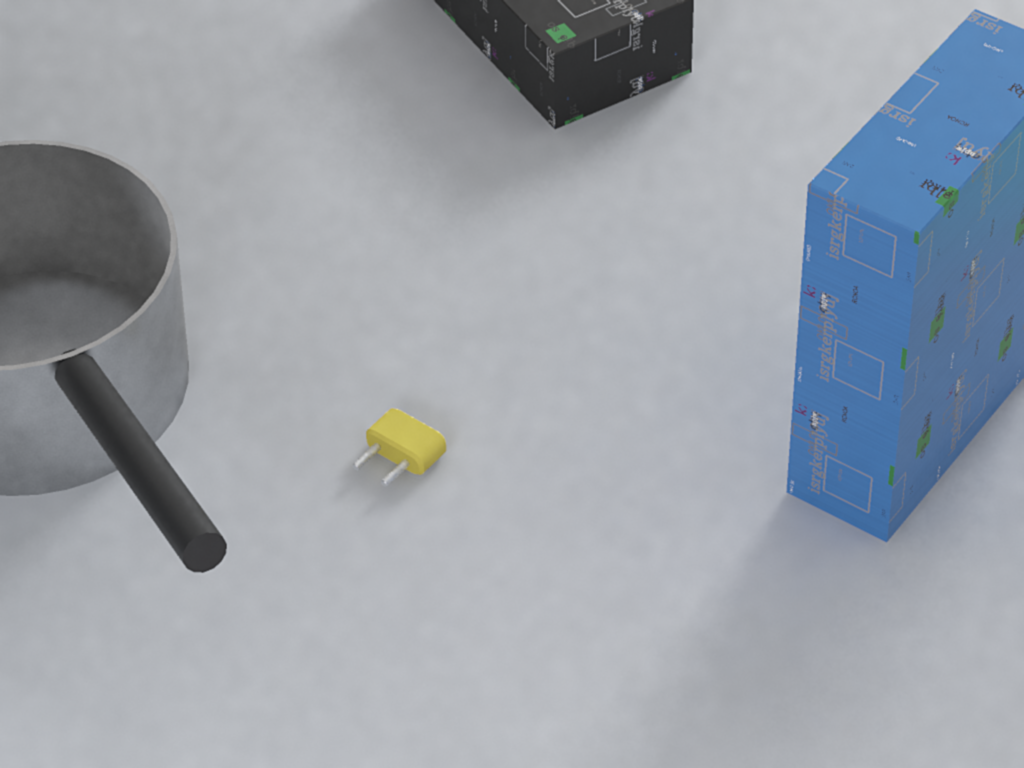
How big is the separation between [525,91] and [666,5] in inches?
3.81

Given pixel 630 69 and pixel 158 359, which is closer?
pixel 158 359

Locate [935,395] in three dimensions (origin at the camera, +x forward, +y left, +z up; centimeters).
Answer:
(152.5, -20.8, -0.6)

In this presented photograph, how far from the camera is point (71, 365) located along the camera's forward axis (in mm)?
1524

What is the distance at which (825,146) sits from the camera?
1.767 meters

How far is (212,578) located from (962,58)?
0.450 m

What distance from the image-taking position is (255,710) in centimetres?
149.4

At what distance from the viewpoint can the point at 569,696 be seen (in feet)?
4.911

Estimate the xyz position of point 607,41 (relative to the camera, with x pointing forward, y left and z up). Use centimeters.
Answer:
(175.7, -5.4, 19.4)

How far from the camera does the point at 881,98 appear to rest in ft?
5.890

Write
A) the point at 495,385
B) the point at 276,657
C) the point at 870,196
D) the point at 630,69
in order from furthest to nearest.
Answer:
the point at 630,69 → the point at 495,385 → the point at 276,657 → the point at 870,196

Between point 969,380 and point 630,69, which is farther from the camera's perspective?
point 630,69

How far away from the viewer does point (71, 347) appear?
1661 millimetres

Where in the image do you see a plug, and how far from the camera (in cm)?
(402, 444), 159.1 cm

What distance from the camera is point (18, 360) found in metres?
1.655

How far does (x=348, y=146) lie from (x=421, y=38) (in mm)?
103

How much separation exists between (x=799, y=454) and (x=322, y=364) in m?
0.267

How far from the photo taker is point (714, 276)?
169.6 centimetres
